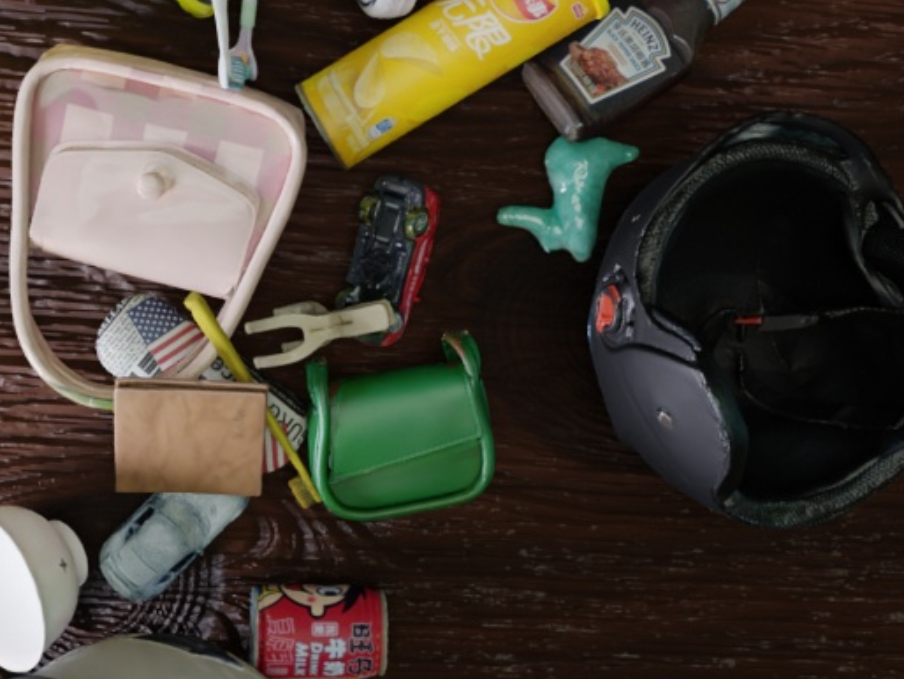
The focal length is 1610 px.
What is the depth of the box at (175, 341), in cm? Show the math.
Edge pixels: (107, 314), (305, 445)
True span ≈ 16.6 cm
Span in the image = sqrt((305 - 107)^2 + (445 - 314)^2) = 237 px
Depth = focal length * true span / span in the image = 1610 * 16.6 / 237 = 112.8 cm
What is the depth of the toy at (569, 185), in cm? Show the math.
Edge pixels: (598, 137), (545, 251)
True span ≈ 9.0 cm
Span in the image = sqrt((598 - 545)^2 + (251 - 137)^2) = 126 px
Depth = focal length * true span / span in the image = 1610 * 9.0 / 126 = 115.0 cm
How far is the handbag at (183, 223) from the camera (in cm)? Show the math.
Edge pixels: (110, 50), (110, 409)
True span ≈ 24.1 cm
Span in the image = 409 - 50 = 359 px
Depth = focal length * true span / span in the image = 1610 * 24.1 / 359 = 108.1 cm
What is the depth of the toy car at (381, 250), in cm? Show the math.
Edge pixels: (421, 182), (380, 343)
True span ≈ 11.6 cm
Span in the image = sqrt((421 - 380)^2 + (343 - 182)^2) = 166 px
Depth = focal length * true span / span in the image = 1610 * 11.6 / 166 = 112.5 cm
